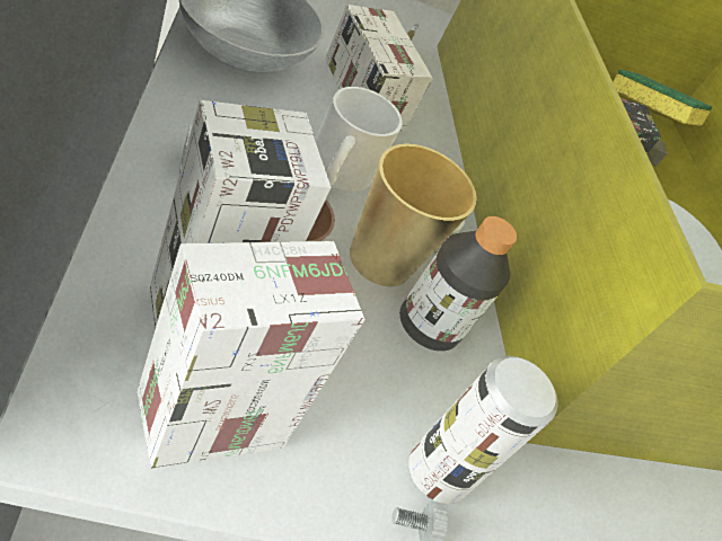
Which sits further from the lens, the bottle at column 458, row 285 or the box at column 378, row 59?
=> box
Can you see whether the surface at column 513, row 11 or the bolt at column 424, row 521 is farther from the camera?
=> surface at column 513, row 11
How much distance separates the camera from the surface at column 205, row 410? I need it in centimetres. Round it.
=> 46
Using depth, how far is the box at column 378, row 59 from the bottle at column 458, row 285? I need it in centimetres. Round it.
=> 31
